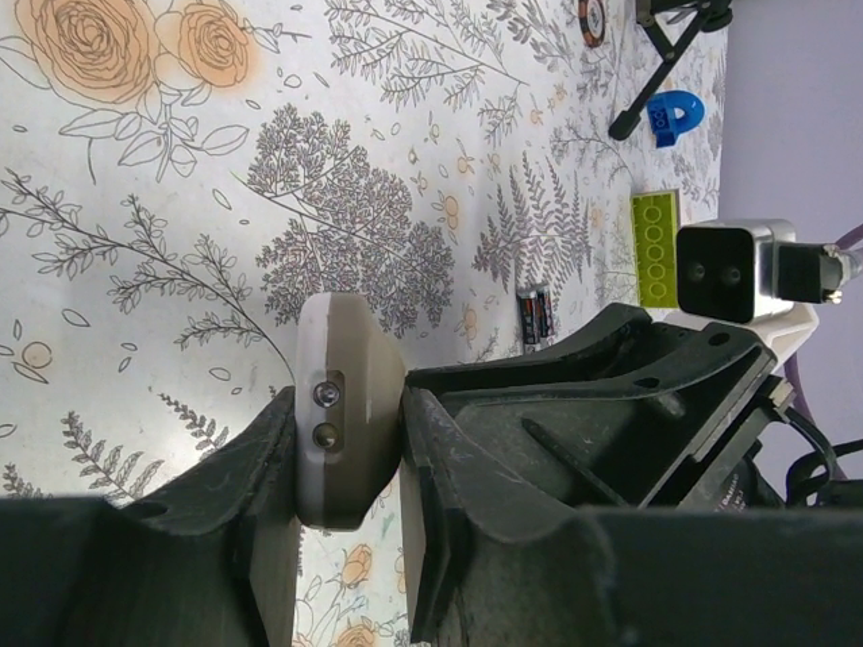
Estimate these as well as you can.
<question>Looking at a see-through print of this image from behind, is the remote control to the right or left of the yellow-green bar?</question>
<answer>right</answer>
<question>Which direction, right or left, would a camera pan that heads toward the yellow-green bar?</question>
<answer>right</answer>
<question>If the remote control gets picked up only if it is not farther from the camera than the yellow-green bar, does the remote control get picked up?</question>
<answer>yes</answer>
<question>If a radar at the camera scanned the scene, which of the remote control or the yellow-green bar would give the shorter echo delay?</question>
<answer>the remote control</answer>
